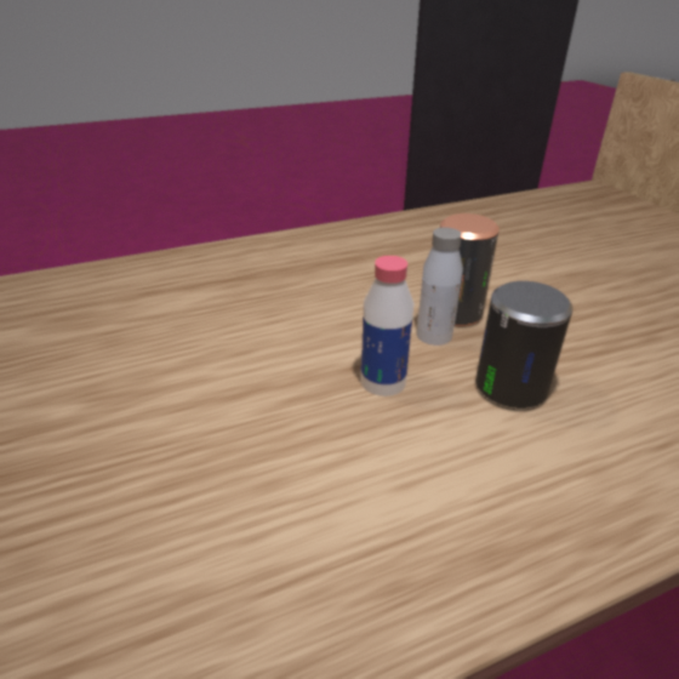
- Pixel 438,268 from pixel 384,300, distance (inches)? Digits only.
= 4
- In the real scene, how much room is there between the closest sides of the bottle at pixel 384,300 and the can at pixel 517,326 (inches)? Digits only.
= 3
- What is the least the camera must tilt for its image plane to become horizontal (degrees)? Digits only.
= 55
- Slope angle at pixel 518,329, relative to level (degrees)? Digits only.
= 90
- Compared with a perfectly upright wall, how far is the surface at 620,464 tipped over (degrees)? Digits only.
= 90
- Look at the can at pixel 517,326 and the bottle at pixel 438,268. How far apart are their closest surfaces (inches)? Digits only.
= 2
